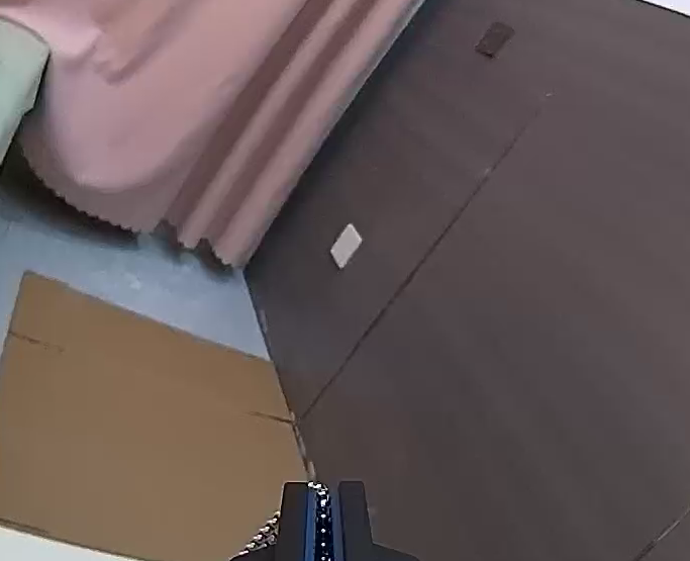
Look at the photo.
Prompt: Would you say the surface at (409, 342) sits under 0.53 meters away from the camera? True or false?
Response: False.

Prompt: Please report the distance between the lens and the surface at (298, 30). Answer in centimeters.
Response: 152.1

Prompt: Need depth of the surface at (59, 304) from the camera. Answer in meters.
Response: 1.258

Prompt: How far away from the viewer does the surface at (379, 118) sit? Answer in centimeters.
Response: 164.1

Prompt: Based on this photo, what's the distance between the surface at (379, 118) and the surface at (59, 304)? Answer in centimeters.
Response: 94.4

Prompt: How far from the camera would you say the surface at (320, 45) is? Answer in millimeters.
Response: 1549

